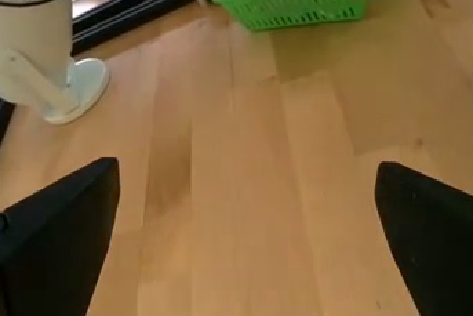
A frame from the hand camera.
### sideways move needed to align with the green basket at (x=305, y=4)? (in cm) No need to be exact.
right by 8 centimetres

### How deep is the green basket relative to the fingertips, in the gripper's pointing direction? (in cm) No need to be exact.
roughly 33 centimetres

